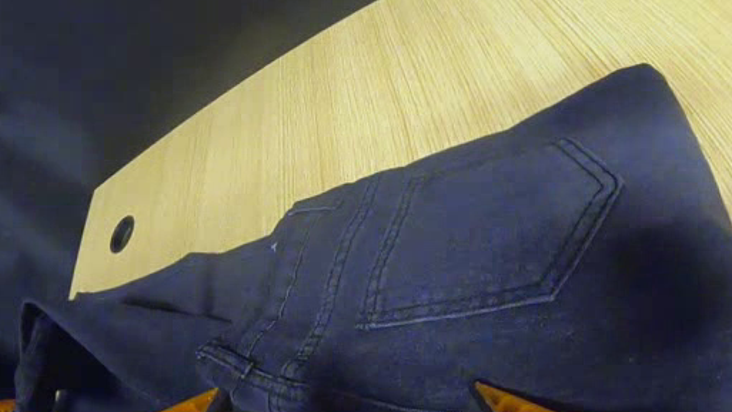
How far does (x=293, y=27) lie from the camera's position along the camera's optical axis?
1.569ft

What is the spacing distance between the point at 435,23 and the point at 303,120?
171 mm

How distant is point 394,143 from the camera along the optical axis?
1.166ft

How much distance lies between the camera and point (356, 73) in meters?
0.430

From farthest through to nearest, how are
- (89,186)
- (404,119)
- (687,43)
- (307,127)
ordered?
(89,186) → (307,127) → (404,119) → (687,43)

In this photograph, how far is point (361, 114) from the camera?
39.6 cm

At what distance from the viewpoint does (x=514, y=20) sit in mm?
353

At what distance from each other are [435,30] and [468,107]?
0.412 feet

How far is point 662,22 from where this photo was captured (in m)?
0.269

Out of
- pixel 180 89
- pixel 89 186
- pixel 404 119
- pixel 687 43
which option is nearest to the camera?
pixel 687 43

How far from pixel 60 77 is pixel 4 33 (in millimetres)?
102

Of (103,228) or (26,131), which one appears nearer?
(26,131)

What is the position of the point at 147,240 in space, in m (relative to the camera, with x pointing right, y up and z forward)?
(-0.263, -0.047, 0.507)

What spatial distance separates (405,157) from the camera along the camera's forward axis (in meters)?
0.340

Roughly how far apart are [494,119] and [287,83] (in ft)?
0.856

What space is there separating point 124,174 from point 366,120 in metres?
0.438

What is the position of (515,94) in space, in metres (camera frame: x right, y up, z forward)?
(0.110, 0.092, 0.313)

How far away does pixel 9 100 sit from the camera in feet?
1.435

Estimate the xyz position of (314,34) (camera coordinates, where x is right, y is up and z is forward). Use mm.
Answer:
(-57, 226, 496)

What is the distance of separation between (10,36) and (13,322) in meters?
0.729

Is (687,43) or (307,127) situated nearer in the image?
(687,43)

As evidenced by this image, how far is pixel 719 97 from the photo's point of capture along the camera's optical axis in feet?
0.712

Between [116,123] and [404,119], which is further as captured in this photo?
[116,123]
